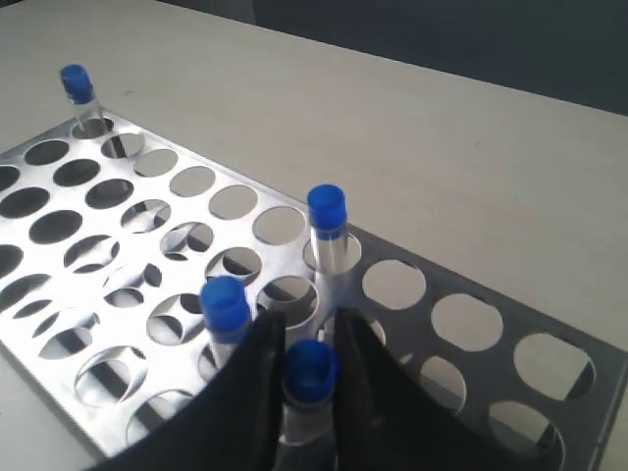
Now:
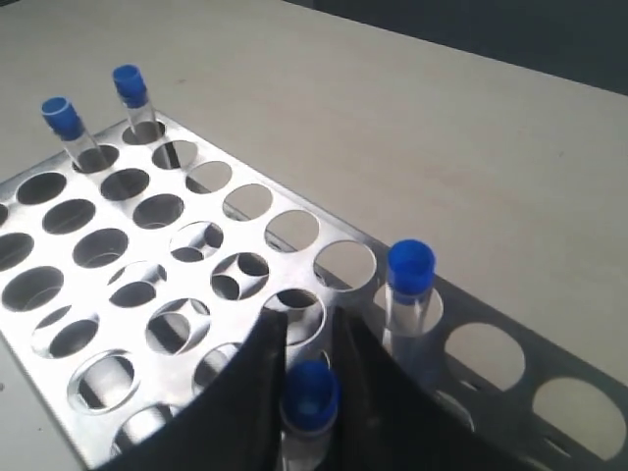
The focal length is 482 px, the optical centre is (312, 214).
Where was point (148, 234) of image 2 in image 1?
[101, 212]
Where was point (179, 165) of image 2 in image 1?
[125, 155]
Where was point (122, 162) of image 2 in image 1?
[72, 154]
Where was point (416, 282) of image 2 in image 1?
[329, 217]
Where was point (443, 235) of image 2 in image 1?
[375, 217]
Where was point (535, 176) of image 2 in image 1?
[454, 163]
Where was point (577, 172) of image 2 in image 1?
[490, 158]
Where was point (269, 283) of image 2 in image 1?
[213, 244]
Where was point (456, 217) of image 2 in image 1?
[387, 201]
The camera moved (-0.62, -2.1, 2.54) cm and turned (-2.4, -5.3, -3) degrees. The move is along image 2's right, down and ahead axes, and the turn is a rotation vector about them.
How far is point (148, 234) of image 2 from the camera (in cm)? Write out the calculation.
Same point in image 1: (101, 212)
Lens distortion: small
With the camera's turn undone = (101, 212) rotated by (2.4, 5.3, 3) degrees = (153, 183)
Parallax in y = 183 - 234 = -51 px
Pixels from centre = 183 - 214 = -31 px
Depth = (focal length · move down - pixels from centre · move ahead) / parallax = (482 · (-2.1) - (-31) · 2.54) / (-51) = (-1012.2 - (-78.74)) / (-51) = -933.46 / (-51) = 18.3 cm
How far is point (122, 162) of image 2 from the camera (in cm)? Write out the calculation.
Same point in image 1: (72, 154)
Lens distortion: small
With the camera's turn undone = (72, 154) rotated by (2.4, 5.3, 3) degrees = (128, 125)
Parallax in y = 125 - 162 = -37 px
Pixels from centre = 125 - 214 = -89 px
Depth = (focal length · move down - pixels from centre · move ahead) / parallax = (482 · (-2.1) - (-89) · 2.54) / (-37) = (-1012.2 - (-226.06)) / (-37) = -786.14 / (-37) = 21.2 cm
